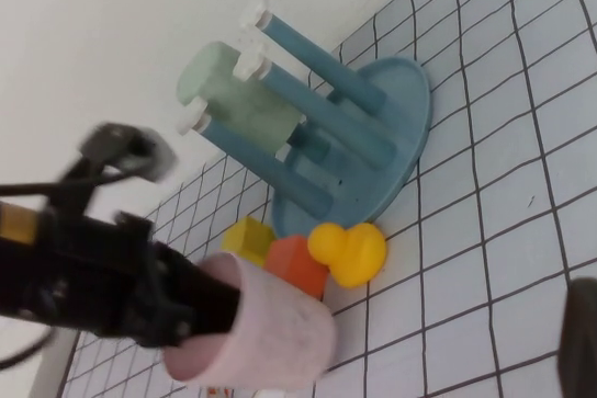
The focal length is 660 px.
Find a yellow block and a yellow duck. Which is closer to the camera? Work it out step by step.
Yellow block: at (247, 238), depth ≈ 51.9 cm
Yellow duck: at (355, 252), depth ≈ 41.8 cm
Depths: 41.8 < 51.9
Closer: yellow duck
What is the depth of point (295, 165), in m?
0.559
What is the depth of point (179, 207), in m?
0.745
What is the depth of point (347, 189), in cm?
48.4
